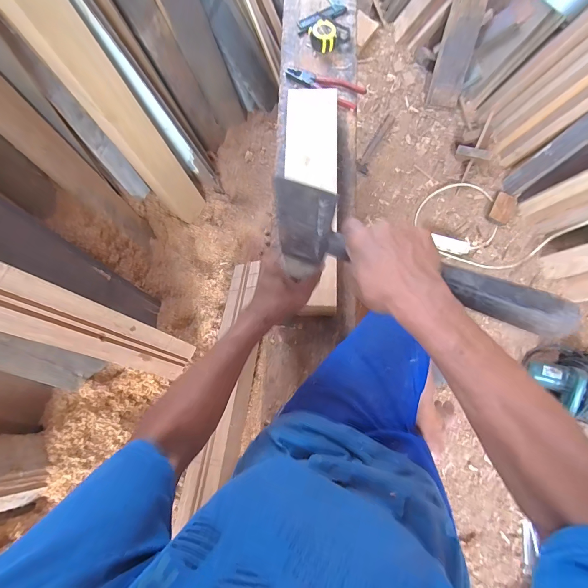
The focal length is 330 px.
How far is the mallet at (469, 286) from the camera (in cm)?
38.7
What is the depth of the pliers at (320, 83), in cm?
76.5
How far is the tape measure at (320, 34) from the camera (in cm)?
77.9
